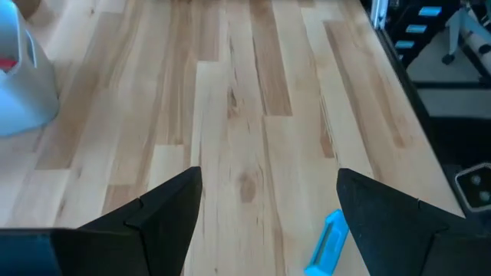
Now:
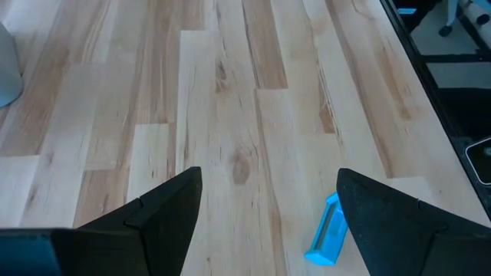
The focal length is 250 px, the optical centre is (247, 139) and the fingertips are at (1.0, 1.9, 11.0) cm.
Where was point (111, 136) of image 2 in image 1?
[133, 155]
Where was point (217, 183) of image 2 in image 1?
[226, 201]
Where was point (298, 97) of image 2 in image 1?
[301, 124]
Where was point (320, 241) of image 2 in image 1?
[318, 257]
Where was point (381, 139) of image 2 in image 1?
[377, 164]
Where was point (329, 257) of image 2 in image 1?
[326, 271]
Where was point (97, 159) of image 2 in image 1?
[119, 175]
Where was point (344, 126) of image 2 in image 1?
[342, 150]
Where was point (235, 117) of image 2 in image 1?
[243, 141]
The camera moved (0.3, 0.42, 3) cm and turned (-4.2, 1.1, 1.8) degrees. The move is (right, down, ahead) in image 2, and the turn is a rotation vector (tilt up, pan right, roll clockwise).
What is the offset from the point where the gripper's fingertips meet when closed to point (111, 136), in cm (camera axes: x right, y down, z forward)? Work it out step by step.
Match in image 1: (133, 155)
Lens distortion: small
Without the rotation = (133, 155) rotated by (4.2, -1.1, -1.8) degrees = (128, 140)
Parallax in x = 128 - 111 = 17 px
Pixels from centre = 128 - 247 = -119 px
Depth = (focal length * move right - pixels from centre * move ahead) / parallax = (250 * 0.3 - (-119) * 3) / 17 = (75 - (-357)) / 17 = 432 / 17 = 25.4 cm
Right of the camera = (x - centre x) * depth / focal length = (111 - 247) * 25.4 / 250 = -13.8 cm
Down from the camera = (y - centre y) * depth / focal length = (136 - 139) * 25.4 / 250 = -0.3 cm
Offset = (right, down, depth) - fingertips = (-13.8, -0.3, 25.4) - (1.0, 1.9, 11.0) = (-14.8, -2.2, 14.4) cm
Between the fingers? no
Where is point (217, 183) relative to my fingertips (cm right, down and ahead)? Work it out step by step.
Match in image 1: (226, 201)
Lens distortion: small
Without the rotation = (226, 201) rotated by (4.2, -1.1, -1.8) degrees = (223, 183)
Parallax in x = 223 - 217 = 6 px, too small to triangulate
Depth by eye: about 24.7 cm
Right of the camera = (x - centre x) * depth / focal length = (217 - 247) * 24.7 / 250 = -3.0 cm
Down from the camera = (y - centre y) * depth / focal length = (183 - 139) * 24.7 / 250 = 4.3 cm
Offset = (right, down, depth) - fingertips = (-3.0, 4.3, 24.7) - (1.0, 1.9, 11.0) = (-4.0, 2.4, 13.7) cm
Between the fingers? no
